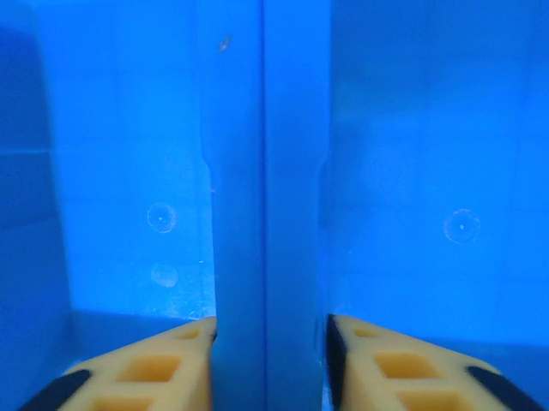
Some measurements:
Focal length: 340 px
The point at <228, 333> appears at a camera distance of 6.6 cm.
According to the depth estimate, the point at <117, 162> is 18.0 cm from the camera.
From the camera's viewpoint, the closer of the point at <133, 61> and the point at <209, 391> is the point at <209, 391>.
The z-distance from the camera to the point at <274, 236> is 6.0 cm.
